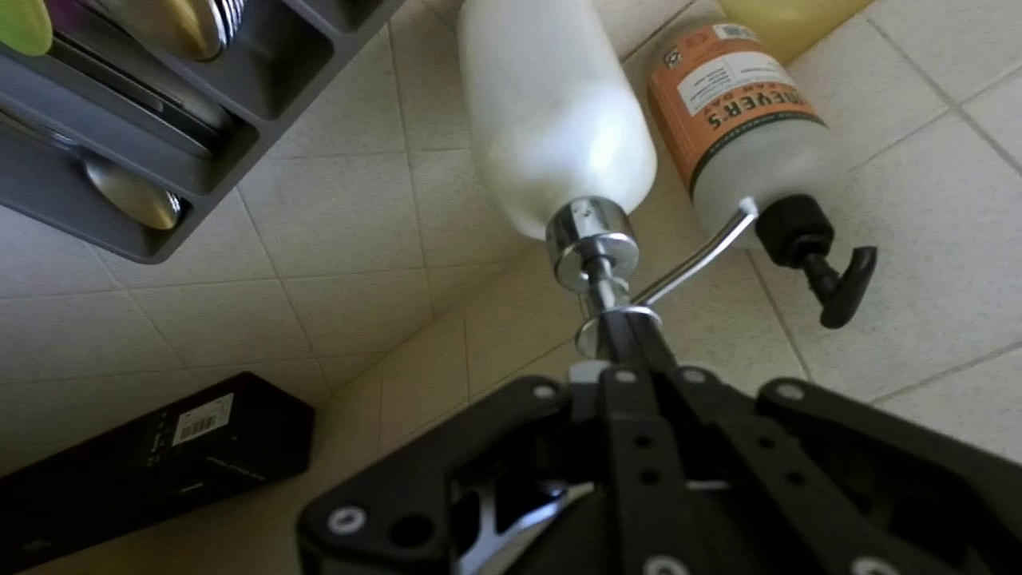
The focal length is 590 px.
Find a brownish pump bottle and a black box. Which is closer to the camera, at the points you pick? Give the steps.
Brownish pump bottle: at (739, 105), depth ≈ 26.2 cm
Black box: at (160, 472), depth ≈ 49.9 cm
Depths: 26.2 < 49.9
Closer: brownish pump bottle
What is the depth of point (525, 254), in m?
0.438
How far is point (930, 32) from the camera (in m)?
0.290
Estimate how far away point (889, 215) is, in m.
0.268
